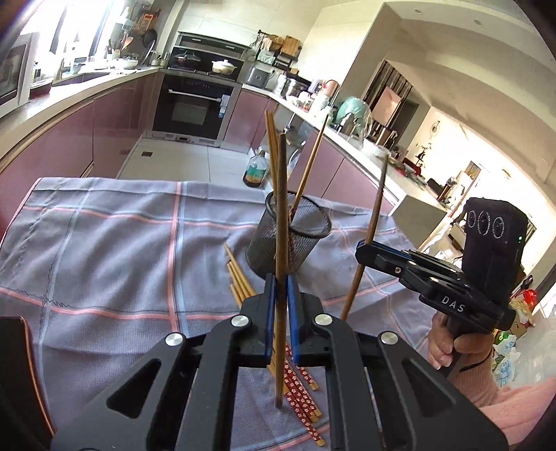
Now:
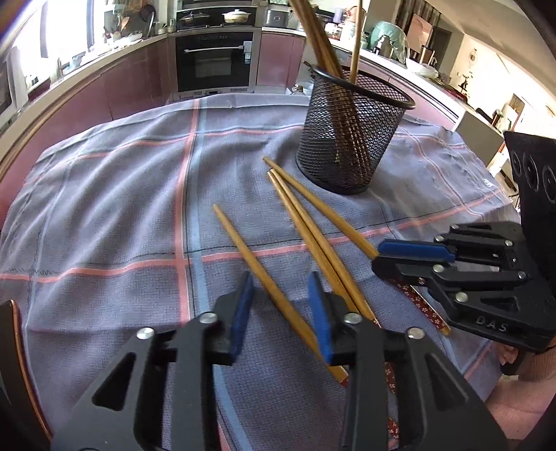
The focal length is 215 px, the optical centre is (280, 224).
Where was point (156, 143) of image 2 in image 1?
[148, 220]
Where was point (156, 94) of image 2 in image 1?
[133, 126]
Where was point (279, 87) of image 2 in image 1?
[244, 145]
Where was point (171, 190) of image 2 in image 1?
[164, 268]
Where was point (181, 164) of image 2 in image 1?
[168, 248]
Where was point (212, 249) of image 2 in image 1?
[192, 312]
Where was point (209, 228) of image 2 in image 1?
[190, 298]
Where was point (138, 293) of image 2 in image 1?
[146, 333]
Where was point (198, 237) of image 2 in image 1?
[183, 303]
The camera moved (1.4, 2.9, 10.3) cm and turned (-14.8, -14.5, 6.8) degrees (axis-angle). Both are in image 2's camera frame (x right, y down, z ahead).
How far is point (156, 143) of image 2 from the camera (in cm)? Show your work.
Same point in image 1: (148, 220)
Lens distortion: too large to triangulate
Estimated depth ≈ 19.3 cm
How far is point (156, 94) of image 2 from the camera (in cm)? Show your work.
Same point in image 1: (133, 126)
Lens distortion: too large to triangulate
Estimated depth ≈ 131.9 cm
